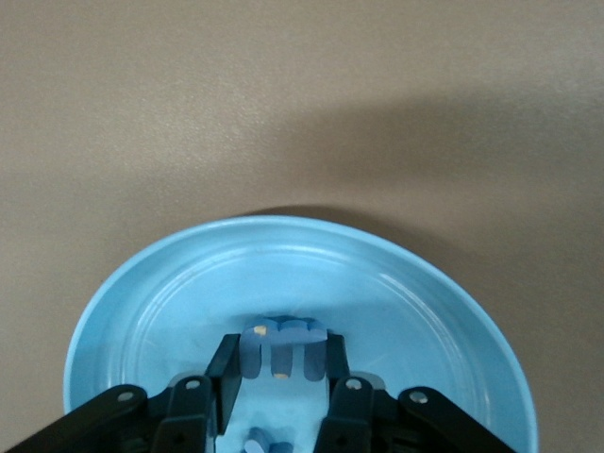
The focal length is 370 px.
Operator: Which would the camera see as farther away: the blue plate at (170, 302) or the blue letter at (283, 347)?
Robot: blue plate
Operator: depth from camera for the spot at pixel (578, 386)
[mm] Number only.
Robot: 158
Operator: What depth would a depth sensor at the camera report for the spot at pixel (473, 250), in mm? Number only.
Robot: 150
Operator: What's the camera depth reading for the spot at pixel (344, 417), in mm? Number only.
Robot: 95
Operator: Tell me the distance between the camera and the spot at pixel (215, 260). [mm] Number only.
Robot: 155
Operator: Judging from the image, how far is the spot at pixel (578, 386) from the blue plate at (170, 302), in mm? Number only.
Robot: 184
